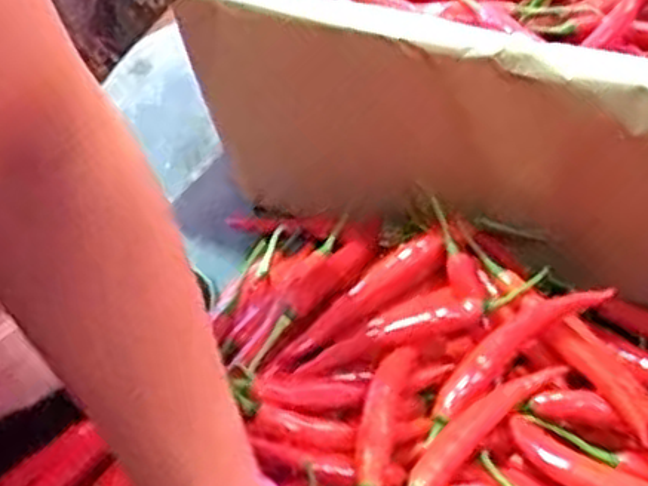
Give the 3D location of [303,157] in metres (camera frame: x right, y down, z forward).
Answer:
(-0.014, -0.061, 0.688)

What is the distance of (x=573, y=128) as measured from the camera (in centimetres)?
53.9

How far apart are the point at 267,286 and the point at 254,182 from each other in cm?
9.8

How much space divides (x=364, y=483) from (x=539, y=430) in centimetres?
11.1

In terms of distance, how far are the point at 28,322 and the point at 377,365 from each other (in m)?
0.252

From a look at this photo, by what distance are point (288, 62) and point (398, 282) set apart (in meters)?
0.157

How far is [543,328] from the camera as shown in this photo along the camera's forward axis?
584 mm

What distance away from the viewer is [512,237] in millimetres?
658

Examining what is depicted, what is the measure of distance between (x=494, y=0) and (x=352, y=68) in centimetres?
11.3

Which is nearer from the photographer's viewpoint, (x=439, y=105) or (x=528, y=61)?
(x=528, y=61)

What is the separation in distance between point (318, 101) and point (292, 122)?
33 millimetres

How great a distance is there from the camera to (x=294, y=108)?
652mm

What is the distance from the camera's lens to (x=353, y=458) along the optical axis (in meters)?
0.545

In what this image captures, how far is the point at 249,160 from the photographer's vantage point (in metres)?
0.713

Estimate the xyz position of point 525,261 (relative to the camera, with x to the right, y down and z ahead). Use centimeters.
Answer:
(14.0, 1.3, 66.9)

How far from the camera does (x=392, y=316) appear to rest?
613 mm

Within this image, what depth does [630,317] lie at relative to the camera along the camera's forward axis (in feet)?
2.131

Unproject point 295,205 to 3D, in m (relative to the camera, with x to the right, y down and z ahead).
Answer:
(-0.021, -0.028, 0.727)

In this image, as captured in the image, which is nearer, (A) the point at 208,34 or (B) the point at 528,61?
(B) the point at 528,61

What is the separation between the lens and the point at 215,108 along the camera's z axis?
0.685 meters
